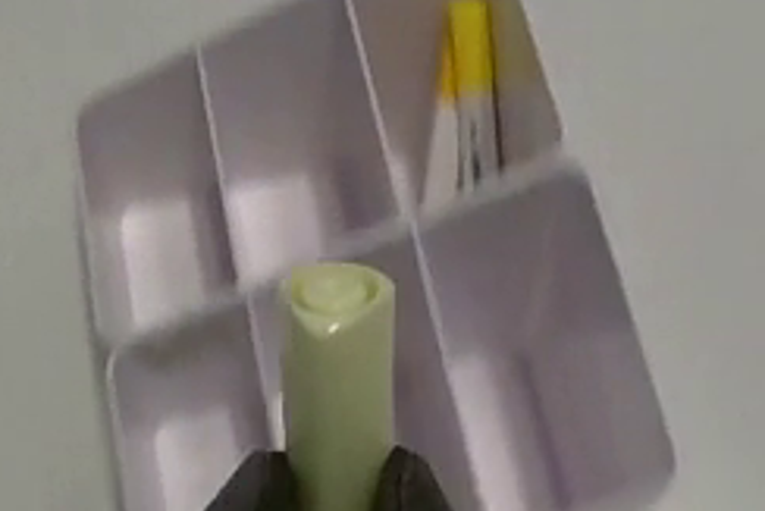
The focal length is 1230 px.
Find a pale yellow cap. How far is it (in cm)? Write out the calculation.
Position in the image: (340, 305)
Endpoints: (283, 402), (390, 402)
Size in pixels = 390 - 283 = 107 px
Physical size: about 1.2 cm
Distance from the camera = focal length * physical size / size in pixels = 1230 * 1.2 / 107 = 13.8 cm
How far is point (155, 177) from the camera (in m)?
0.469
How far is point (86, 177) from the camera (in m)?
0.431
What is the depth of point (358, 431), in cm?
14.3
